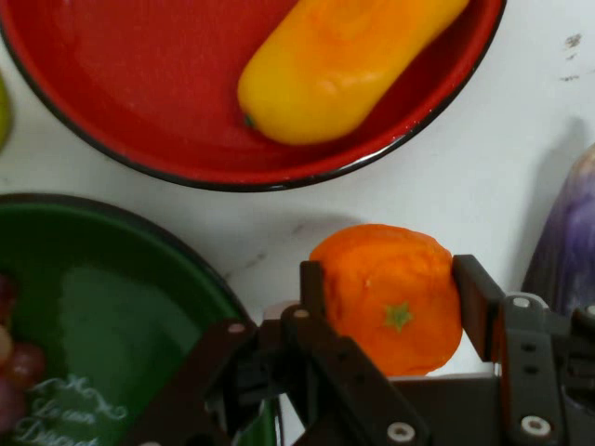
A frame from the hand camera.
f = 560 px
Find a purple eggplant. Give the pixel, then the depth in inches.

[566, 242], 9.8in

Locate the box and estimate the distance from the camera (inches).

I can't see the box here.

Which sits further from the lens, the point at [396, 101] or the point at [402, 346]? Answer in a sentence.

From the camera's viewpoint, the farther of the point at [402, 346] and the point at [396, 101] is the point at [396, 101].

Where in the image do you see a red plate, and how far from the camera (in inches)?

[121, 84], 11.0in

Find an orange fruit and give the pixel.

[389, 297]

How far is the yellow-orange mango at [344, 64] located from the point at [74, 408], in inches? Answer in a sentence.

The Euclidean distance from the yellow-orange mango at [344, 64] to the point at [74, 408] measures 7.7in.

